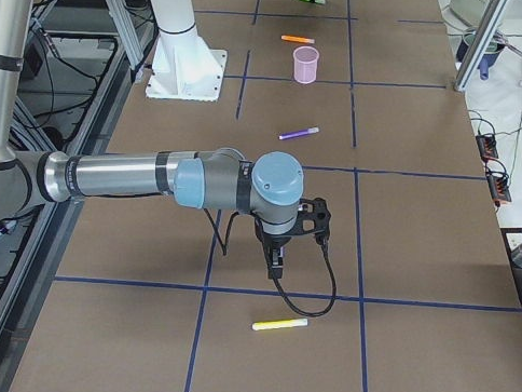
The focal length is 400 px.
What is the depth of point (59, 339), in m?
0.95
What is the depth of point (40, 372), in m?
0.91
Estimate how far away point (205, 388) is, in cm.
89.4
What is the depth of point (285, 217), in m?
0.64
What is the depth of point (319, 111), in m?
1.39
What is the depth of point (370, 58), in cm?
154.9
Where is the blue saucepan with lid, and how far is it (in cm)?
(496, 43), 162.5 cm
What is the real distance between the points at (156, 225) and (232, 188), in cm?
62.0
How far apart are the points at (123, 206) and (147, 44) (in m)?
0.59
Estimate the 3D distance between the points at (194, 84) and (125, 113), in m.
0.26
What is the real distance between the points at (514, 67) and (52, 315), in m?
1.89
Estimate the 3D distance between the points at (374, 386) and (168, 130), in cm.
96.7
